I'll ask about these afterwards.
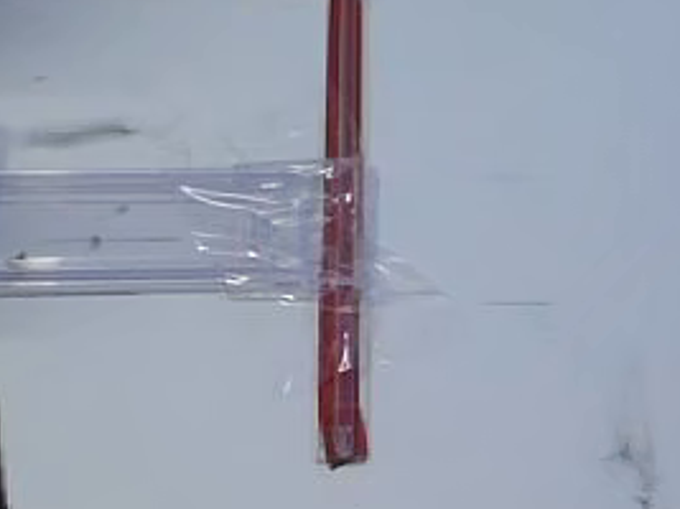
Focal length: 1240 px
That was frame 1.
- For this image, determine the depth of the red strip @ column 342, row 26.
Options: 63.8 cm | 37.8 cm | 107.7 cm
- 37.8 cm
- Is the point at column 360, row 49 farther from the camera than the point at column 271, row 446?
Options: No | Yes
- Yes
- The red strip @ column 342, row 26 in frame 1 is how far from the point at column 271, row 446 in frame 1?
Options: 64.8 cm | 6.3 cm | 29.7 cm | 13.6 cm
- 13.6 cm
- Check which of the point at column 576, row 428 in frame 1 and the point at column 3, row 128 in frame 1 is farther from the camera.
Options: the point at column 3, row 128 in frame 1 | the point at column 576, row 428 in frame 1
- the point at column 3, row 128 in frame 1
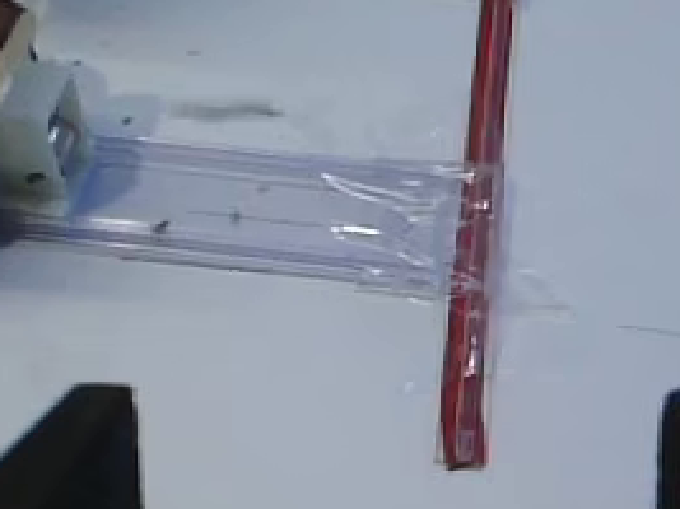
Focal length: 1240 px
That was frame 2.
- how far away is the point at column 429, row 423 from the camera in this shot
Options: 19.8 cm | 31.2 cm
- 31.2 cm
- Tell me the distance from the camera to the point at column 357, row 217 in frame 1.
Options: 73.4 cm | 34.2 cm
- 34.2 cm
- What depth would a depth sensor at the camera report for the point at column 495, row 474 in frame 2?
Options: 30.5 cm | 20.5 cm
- 30.5 cm
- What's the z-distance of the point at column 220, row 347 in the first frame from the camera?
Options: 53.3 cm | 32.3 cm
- 32.3 cm
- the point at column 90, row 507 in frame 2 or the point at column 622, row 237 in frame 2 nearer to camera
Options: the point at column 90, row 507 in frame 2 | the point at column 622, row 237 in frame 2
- the point at column 90, row 507 in frame 2
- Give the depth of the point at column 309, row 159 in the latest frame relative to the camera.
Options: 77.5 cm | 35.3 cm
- 35.3 cm
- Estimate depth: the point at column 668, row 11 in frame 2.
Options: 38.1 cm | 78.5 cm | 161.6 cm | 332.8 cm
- 38.1 cm
